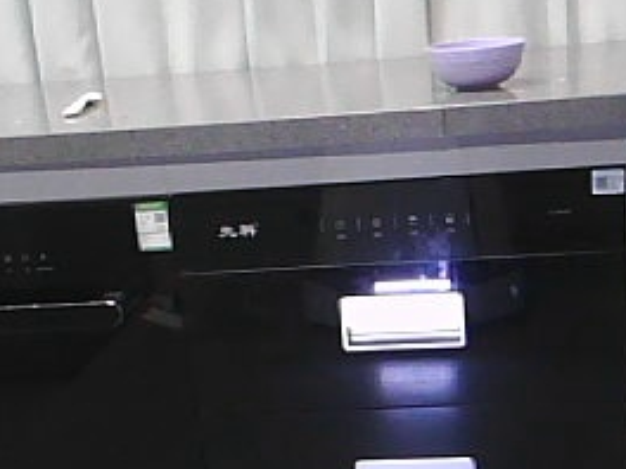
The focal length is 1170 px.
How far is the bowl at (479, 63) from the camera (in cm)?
149.7
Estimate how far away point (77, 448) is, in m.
1.648
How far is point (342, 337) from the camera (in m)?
1.553
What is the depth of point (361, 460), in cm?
160.6
